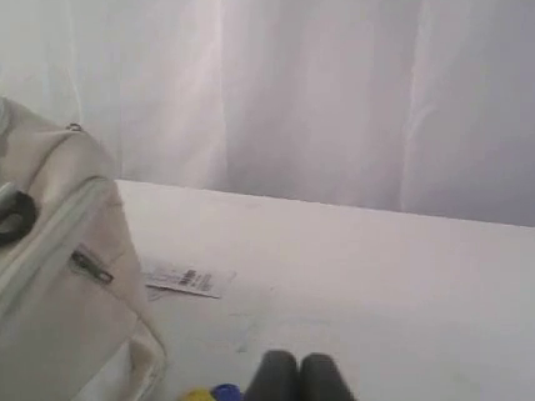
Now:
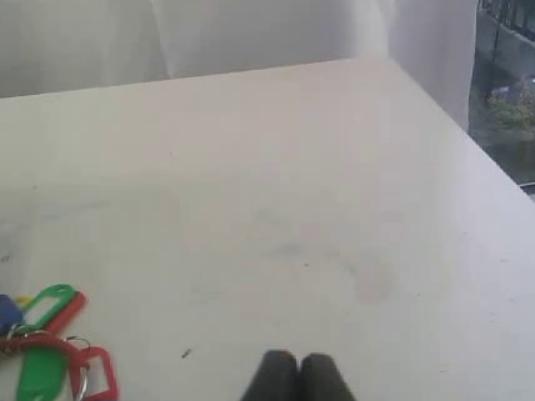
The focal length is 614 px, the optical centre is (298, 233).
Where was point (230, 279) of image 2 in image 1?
out of view
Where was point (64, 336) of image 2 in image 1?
out of view
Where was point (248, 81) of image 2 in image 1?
[473, 232]
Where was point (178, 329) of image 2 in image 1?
out of view
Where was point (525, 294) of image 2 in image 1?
out of view
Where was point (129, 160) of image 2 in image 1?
[353, 285]
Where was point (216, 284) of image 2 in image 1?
out of view
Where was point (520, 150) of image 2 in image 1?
out of view
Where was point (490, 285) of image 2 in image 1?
out of view
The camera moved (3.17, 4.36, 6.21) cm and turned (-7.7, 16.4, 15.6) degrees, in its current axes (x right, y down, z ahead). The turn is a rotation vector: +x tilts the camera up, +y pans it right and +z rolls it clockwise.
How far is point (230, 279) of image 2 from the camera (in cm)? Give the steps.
Same point in image 1: out of view, so can't triangulate
Depth by eye ≈ 40.9 cm
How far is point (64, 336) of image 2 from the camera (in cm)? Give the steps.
Same point in image 1: out of view, so can't triangulate
Depth by eye ≈ 37.3 cm
